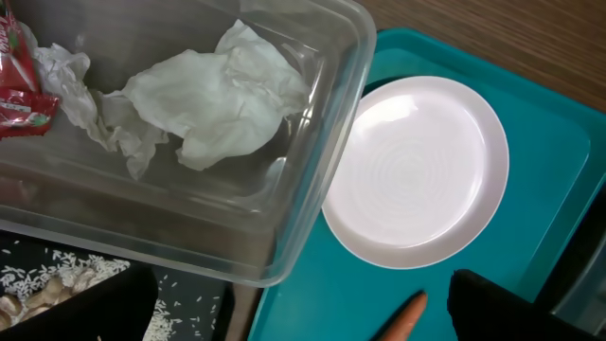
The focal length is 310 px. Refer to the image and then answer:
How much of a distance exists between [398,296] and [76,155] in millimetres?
345

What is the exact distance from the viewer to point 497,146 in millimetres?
295

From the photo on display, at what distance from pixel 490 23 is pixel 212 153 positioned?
277 millimetres

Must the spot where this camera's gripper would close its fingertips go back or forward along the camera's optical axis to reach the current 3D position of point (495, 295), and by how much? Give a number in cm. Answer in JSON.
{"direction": "back", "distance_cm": 2.1}

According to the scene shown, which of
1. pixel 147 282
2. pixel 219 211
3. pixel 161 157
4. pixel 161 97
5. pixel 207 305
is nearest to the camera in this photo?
pixel 147 282

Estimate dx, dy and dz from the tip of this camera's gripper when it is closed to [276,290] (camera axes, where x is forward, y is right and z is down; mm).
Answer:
(224, -28, 90)

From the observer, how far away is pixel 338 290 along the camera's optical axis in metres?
0.33

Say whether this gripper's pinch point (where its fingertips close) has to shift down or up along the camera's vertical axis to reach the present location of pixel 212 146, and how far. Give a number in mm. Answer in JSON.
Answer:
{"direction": "up", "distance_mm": 53}

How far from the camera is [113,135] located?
222mm

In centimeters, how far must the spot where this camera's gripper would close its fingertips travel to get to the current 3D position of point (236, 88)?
18.3

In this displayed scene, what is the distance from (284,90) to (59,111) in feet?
0.61

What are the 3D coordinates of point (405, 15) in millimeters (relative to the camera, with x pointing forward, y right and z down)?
(273, 90, -139)

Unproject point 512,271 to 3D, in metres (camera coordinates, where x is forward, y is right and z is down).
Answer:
(0.351, 0.240, 0.115)

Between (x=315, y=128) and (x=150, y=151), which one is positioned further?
(x=315, y=128)

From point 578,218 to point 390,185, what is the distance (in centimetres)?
21.5

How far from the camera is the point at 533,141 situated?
314 mm

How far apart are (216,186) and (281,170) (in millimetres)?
62

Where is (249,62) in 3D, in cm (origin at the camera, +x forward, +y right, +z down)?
(23.7, -4.2, -8.4)

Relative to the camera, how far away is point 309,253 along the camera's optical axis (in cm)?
31.5

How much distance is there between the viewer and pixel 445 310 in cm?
35.3

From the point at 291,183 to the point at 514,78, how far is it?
22.9 cm

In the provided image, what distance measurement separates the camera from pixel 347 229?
306 mm

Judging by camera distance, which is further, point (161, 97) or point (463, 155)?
point (463, 155)

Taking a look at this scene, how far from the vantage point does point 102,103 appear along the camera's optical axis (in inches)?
9.51

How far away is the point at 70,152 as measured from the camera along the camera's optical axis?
0.26m

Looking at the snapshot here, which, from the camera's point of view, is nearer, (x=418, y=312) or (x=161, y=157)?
(x=161, y=157)

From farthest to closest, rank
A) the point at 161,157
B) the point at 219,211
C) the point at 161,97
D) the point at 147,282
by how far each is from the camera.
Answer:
the point at 219,211 > the point at 161,157 > the point at 161,97 > the point at 147,282
